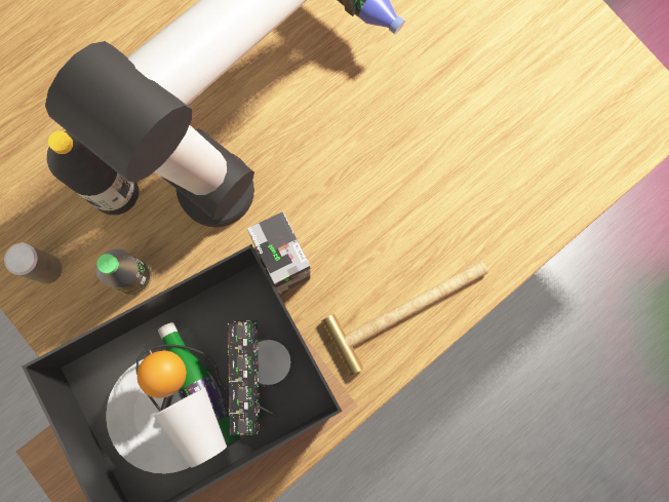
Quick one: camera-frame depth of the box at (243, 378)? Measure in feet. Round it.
4
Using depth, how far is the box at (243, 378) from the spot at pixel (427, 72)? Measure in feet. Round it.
2
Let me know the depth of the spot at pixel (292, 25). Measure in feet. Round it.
5
